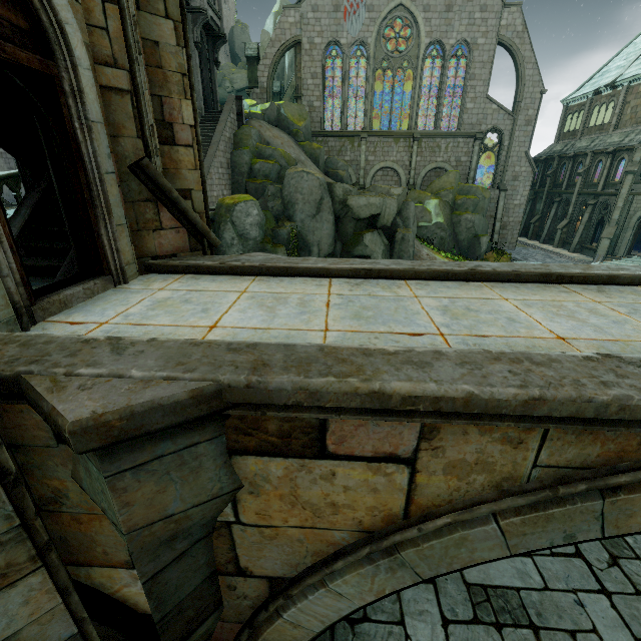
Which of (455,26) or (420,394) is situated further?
(455,26)

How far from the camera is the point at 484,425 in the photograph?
7.86 ft

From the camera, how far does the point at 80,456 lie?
264cm

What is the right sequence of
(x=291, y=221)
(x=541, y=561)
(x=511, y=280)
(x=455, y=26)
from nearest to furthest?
1. (x=511, y=280)
2. (x=541, y=561)
3. (x=291, y=221)
4. (x=455, y=26)

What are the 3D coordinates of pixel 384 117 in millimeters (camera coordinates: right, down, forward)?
(13060, -41647, 65812)

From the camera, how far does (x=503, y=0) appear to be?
26.3m

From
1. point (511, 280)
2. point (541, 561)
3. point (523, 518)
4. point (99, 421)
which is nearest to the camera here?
point (99, 421)

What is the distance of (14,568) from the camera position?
8.85ft

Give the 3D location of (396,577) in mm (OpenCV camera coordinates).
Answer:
(727, 2469, 3080)

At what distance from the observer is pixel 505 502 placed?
2648 mm

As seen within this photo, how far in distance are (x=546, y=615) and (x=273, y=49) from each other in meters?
37.7

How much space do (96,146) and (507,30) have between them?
36.8 metres

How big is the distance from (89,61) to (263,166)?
65.4 ft

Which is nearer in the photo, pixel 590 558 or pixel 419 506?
pixel 419 506

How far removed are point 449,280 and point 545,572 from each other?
18.0 ft

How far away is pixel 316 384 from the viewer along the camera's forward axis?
2289mm

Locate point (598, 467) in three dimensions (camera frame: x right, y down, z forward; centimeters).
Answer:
(225, 119, 259)

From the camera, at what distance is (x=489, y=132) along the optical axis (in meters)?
32.0

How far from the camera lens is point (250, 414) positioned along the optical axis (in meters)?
2.47

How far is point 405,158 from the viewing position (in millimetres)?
31094

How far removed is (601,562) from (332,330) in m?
7.01

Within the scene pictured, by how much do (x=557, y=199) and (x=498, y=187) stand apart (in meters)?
7.96

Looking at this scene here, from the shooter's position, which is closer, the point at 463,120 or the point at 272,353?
the point at 272,353
